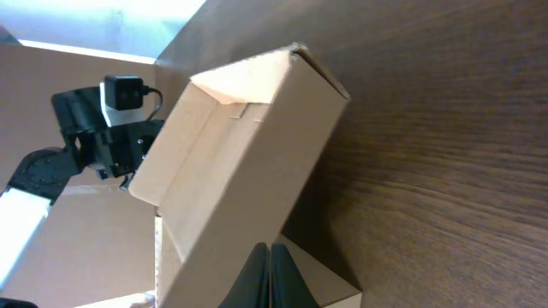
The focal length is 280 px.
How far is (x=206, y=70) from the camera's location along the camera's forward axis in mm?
467

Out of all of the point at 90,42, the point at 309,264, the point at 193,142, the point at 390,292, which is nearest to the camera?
the point at 390,292

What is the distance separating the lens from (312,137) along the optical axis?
0.137m

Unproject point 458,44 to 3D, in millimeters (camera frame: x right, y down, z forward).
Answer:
(90, -53, 133)

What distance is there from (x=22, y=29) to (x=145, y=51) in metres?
0.275

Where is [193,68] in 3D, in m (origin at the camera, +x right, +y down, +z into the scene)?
(-0.153, -0.164, 0.541)

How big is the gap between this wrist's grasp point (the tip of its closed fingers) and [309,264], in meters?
0.136

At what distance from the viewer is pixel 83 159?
0.410 meters

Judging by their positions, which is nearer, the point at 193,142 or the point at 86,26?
the point at 193,142

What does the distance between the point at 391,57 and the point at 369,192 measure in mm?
84

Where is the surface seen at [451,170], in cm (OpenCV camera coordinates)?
(8.9, 0.9, 13.5)

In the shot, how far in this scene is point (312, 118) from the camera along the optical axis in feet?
0.441

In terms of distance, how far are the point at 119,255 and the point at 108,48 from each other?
2.139 feet

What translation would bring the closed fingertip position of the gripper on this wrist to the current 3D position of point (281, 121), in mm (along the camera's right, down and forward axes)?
(5, -49, 33)

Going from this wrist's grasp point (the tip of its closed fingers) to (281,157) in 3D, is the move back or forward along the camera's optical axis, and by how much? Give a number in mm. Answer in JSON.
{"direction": "forward", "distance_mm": 37}

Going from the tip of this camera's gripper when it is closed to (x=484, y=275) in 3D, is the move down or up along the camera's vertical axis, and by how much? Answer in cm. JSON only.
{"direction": "down", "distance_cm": 2.1}

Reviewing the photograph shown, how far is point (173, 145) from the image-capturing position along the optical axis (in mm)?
289

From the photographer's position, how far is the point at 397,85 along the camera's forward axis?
6.33 inches

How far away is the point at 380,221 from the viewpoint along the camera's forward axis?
0.172m

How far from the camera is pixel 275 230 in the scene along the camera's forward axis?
139 mm

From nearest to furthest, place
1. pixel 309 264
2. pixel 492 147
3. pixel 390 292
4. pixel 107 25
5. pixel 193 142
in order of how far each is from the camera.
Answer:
pixel 492 147
pixel 390 292
pixel 309 264
pixel 193 142
pixel 107 25

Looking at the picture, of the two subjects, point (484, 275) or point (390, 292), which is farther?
point (390, 292)

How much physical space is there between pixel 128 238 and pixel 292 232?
2.811 feet

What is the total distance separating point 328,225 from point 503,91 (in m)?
0.137

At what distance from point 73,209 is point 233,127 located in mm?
840

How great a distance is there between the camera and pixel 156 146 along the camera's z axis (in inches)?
11.19

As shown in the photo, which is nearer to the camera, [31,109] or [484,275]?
[484,275]
